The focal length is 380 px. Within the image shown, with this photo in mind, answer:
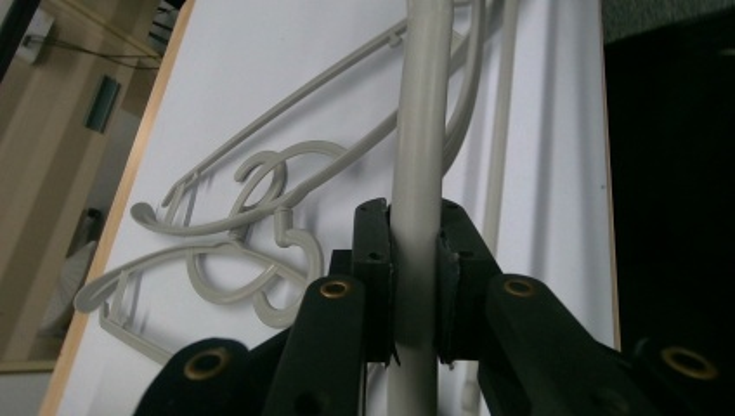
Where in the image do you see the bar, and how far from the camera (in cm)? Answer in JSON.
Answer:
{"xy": [422, 130], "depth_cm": 8.6}

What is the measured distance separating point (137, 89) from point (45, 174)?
62.9 cm

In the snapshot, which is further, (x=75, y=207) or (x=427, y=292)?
(x=75, y=207)

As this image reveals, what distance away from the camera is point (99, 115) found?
53.60 inches

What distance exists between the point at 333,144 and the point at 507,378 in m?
0.217

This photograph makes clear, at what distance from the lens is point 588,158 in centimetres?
18.9

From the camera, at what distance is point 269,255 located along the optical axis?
0.291 m

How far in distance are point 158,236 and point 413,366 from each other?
385 mm

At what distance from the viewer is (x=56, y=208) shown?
1230 millimetres

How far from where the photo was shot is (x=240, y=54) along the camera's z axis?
0.418m

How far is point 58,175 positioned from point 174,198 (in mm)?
1201

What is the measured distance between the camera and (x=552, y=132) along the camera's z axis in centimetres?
20.3

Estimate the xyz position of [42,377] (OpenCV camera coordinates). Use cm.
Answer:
(-100.8, 52.4, 115.6)

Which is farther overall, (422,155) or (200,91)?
(200,91)

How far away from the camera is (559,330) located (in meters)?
0.060

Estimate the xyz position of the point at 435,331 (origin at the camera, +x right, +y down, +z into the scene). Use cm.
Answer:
(1.5, 2.8, 8.4)

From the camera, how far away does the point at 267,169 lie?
1.005 feet

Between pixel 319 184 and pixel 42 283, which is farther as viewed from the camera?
pixel 42 283
